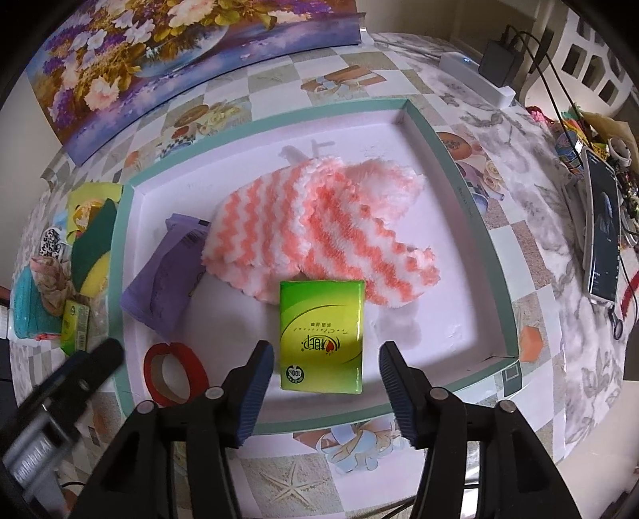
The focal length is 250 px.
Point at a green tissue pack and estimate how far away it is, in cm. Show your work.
Location: (322, 312)
Edge pixels: (280, 336), (362, 337)
Apparent size = √((362 − 280)² + (337 − 336)²) = 82 px
Actual size ≈ 4.5 cm
Distance from the camera = focal length × actual size ÷ apparent size = 250 × 4.5 ÷ 82 = 13.7 cm
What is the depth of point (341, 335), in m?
0.13
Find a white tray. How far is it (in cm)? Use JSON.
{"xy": [458, 332], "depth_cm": 15.1}
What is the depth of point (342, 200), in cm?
14.0
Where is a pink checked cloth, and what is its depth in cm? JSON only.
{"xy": [316, 218], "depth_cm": 14.7}
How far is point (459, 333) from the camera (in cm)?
15.1
